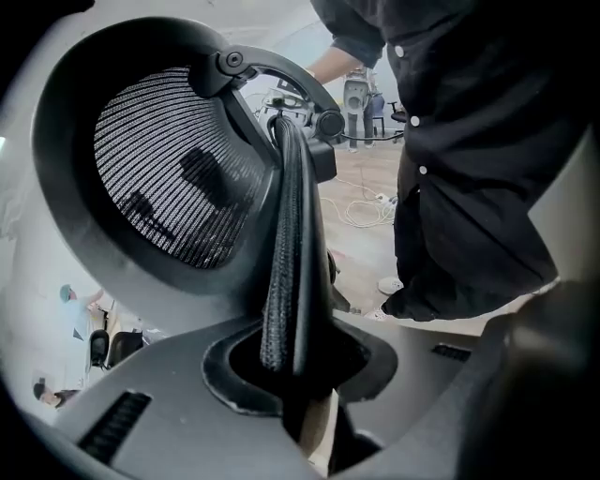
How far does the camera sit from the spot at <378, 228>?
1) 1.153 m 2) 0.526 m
1
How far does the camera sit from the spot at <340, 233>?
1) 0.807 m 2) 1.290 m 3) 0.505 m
2
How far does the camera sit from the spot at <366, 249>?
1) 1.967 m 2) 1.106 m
2
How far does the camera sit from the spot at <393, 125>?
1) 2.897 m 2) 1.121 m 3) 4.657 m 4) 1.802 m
4
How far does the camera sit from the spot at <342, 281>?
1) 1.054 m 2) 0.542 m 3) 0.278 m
1
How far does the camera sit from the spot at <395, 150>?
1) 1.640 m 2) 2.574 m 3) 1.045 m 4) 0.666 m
1
